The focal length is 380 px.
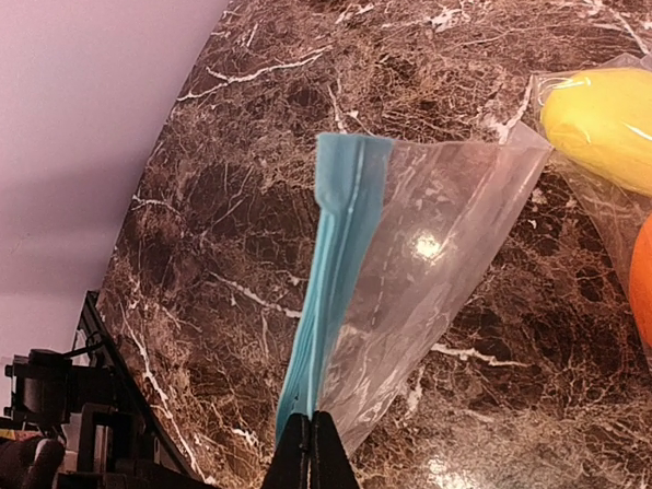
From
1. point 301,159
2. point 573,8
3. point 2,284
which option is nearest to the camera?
point 573,8

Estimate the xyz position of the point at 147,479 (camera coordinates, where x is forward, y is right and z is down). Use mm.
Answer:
(122, -73, 98)

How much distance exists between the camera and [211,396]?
0.309 meters

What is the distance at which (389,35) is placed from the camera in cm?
28.4

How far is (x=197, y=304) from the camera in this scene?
0.348 meters

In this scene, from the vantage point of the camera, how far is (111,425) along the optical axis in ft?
0.450

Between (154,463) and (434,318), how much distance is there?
0.167m

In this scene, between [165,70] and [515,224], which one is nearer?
[515,224]

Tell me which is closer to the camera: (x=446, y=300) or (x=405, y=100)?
(x=446, y=300)

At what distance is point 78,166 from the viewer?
466 millimetres

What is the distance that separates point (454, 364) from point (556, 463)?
3.29 inches

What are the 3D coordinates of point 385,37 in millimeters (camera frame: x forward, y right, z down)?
(287, 53, -177)

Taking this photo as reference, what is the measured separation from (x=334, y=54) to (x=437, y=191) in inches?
7.10

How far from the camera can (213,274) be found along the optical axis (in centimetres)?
34.5

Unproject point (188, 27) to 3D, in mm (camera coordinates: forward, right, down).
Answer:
(493, -212, -340)

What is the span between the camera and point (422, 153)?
241 millimetres

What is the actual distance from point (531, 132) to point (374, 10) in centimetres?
19.8

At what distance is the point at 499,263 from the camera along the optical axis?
0.648 ft

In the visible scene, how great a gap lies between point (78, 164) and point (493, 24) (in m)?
0.551

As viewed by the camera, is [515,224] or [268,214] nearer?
[515,224]

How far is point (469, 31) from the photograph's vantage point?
0.782 ft

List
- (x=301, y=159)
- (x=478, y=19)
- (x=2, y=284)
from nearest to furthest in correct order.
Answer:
1. (x=478, y=19)
2. (x=301, y=159)
3. (x=2, y=284)

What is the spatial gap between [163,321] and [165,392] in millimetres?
79
